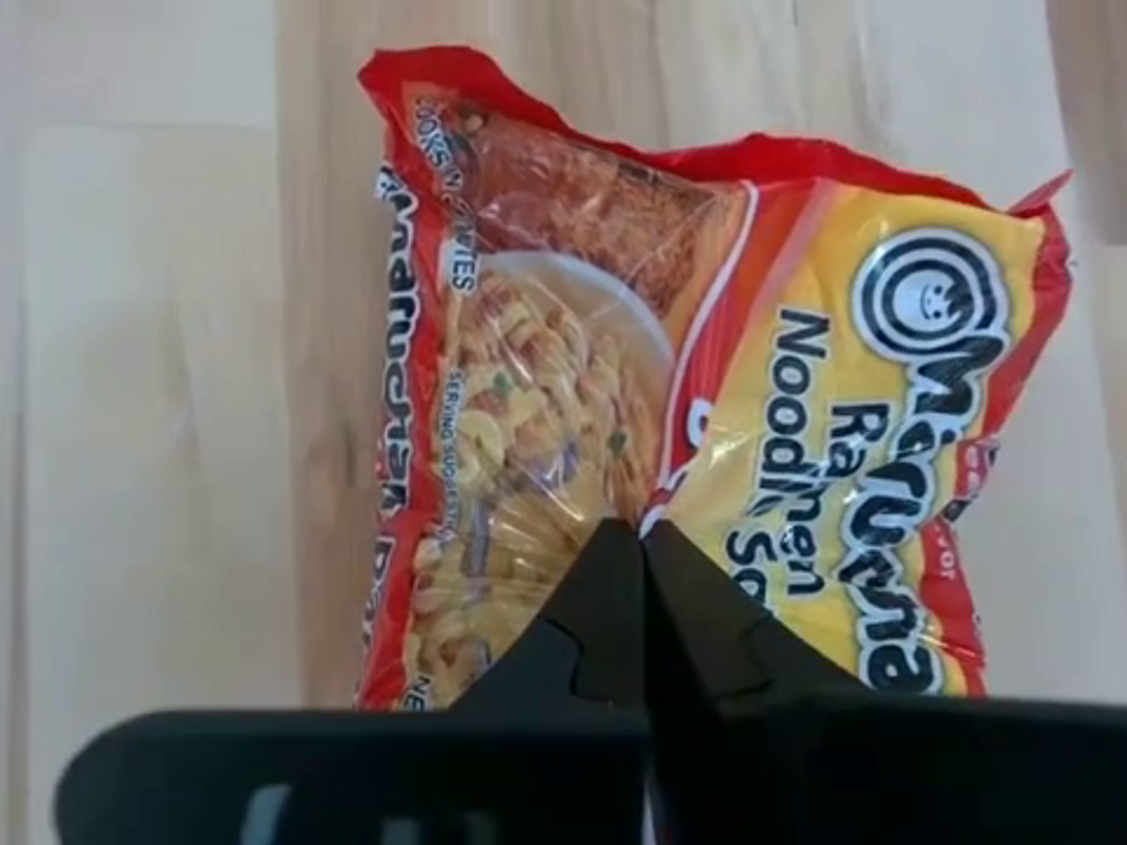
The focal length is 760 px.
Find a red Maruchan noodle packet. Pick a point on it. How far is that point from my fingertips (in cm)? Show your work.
Where the fingertips would meet: pixel (616, 556), depth ≈ 10.9 cm
Red Maruchan noodle packet: pixel (705, 376), depth ≈ 11.5 cm
Forward = object depth − fingertip depth = 11.5 − 10.9 = 0.6 cm
Right of the fingertips ≈ 1.4 cm
Down from the fingertips ≈ -2.6 cm
Straight-line distance = √(forward² + right² + down²) = √(0.6² + 1.4² + (-2.6)²) = 3.0 cm
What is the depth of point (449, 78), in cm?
12.3
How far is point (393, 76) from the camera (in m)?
0.12
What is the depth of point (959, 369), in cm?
11.8
